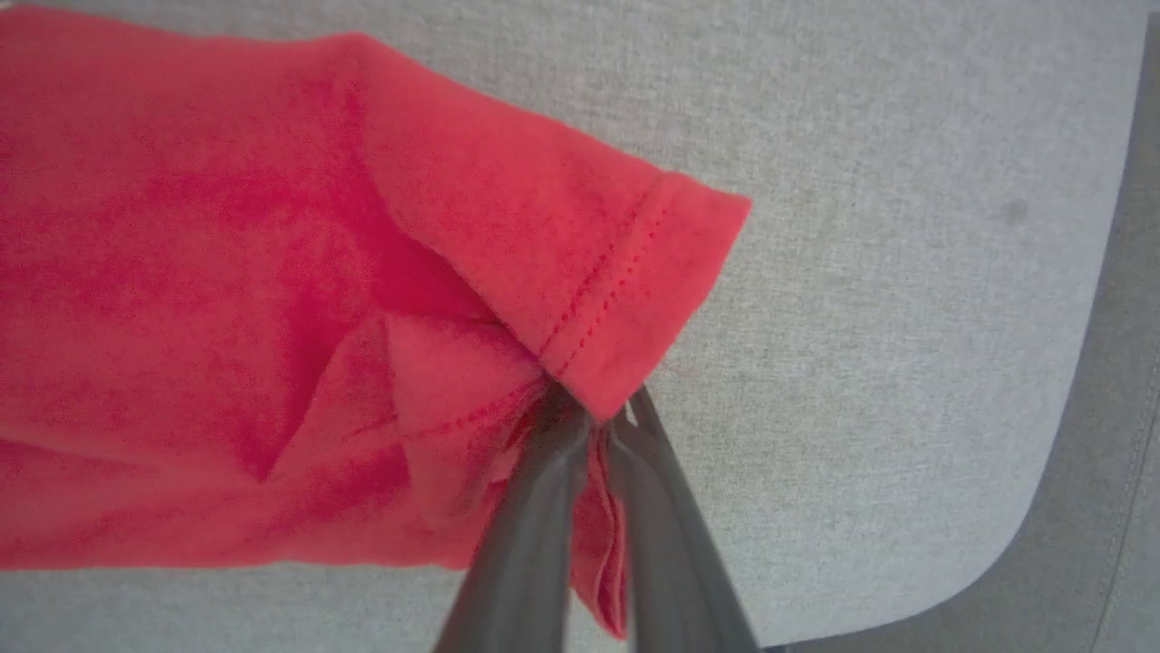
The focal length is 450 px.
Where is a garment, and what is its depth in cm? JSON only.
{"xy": [328, 250], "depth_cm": 10.0}
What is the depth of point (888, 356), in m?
0.144
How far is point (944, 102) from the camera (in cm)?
13.1
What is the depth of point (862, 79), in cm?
12.3
